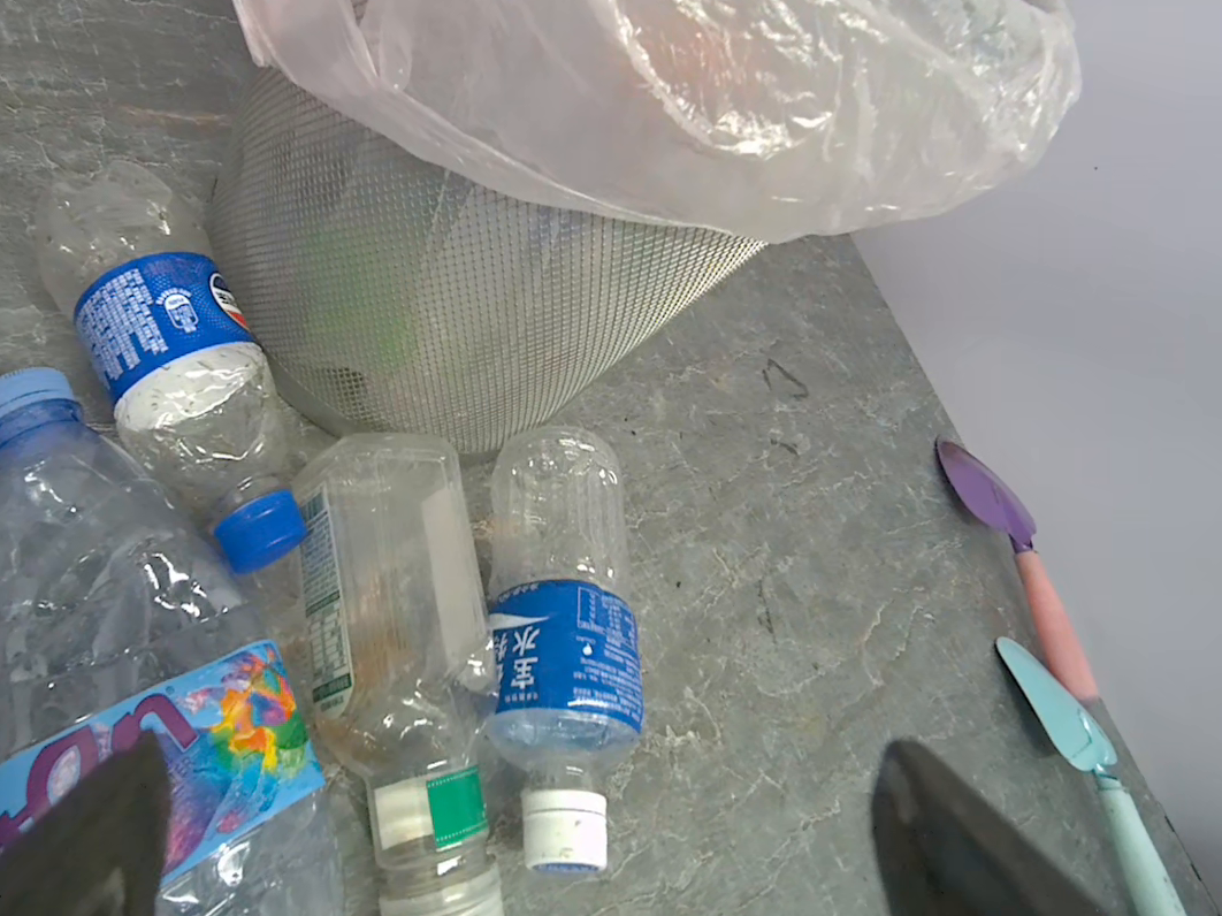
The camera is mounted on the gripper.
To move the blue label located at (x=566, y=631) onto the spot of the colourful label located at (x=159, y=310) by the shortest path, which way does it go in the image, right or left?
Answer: left
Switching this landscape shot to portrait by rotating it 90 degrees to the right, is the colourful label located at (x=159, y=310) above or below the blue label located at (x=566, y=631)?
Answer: above
